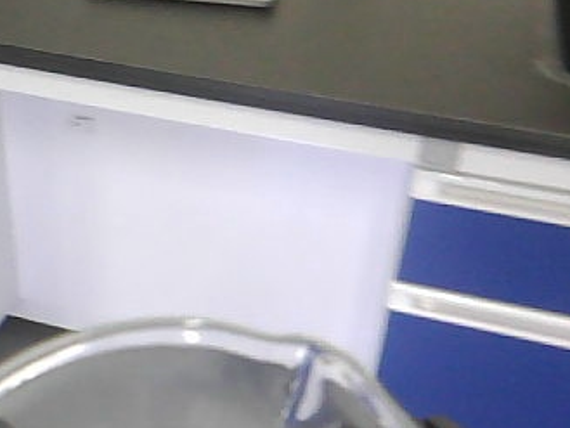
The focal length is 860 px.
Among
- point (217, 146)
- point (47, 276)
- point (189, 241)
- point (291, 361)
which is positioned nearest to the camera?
point (291, 361)

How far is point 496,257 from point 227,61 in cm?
34.9

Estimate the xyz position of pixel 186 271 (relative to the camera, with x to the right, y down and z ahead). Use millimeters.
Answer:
(-170, 99, 1477)

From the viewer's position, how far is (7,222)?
58.14 inches

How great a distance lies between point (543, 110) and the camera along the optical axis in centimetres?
87.6

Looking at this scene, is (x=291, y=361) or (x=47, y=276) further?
(x=47, y=276)

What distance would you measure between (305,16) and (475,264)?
354 millimetres

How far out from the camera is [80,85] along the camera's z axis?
91.3 cm

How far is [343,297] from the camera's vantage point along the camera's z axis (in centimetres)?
143.2

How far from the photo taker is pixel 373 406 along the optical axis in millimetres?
106

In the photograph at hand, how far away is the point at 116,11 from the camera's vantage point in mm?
1003

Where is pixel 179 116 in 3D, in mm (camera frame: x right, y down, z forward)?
(-112, -104, 912)

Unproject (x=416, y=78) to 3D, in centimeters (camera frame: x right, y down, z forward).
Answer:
(13.4, -13.9, 91.7)

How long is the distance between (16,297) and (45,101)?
0.416m

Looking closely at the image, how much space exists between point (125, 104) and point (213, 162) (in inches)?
17.32

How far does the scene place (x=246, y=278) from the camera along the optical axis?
1455mm

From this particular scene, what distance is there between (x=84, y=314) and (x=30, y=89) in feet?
2.412

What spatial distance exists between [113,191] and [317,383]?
4.408 ft

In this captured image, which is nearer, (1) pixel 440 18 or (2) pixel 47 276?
(1) pixel 440 18

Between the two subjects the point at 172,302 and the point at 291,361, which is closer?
the point at 291,361

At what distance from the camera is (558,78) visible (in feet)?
3.096

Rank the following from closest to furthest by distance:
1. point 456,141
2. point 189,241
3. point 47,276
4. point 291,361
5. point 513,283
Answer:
1. point 291,361
2. point 456,141
3. point 513,283
4. point 189,241
5. point 47,276

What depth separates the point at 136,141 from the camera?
136.1cm
